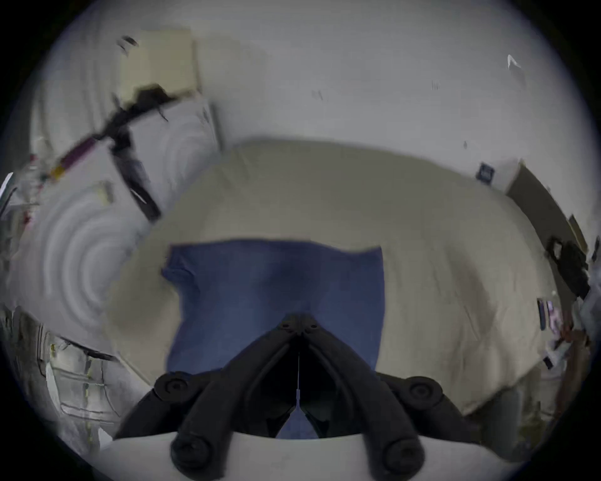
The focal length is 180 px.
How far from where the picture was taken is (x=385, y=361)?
9.88 inches

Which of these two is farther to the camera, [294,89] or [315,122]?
[315,122]

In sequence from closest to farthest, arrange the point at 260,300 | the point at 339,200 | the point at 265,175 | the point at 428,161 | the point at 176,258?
the point at 260,300, the point at 176,258, the point at 339,200, the point at 265,175, the point at 428,161

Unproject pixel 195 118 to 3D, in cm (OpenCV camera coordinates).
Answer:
(-53.7, -62.6, 65.6)

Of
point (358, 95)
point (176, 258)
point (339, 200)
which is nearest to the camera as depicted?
point (176, 258)

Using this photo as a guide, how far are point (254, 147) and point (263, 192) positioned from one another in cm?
44.9

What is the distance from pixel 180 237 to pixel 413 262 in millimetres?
622

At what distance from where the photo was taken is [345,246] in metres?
0.409

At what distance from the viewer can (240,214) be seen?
18.90 inches

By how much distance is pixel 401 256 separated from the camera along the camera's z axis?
1.277 ft

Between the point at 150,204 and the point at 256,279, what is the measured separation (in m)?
0.631

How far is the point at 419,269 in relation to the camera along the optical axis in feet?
1.200

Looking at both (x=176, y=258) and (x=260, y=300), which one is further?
(x=176, y=258)

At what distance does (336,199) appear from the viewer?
52.2cm

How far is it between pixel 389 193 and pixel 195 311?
65.7cm

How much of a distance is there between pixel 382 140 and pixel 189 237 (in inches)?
42.61

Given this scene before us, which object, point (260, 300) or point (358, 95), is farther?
point (358, 95)

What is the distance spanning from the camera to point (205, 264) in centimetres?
37.4

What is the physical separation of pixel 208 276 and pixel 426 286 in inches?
19.52

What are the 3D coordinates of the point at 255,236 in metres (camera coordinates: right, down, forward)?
(-0.110, -0.012, 0.427)

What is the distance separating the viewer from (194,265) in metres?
0.372

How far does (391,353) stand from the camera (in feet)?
0.853

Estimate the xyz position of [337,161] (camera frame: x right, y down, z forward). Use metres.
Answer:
(0.159, -0.343, 0.705)
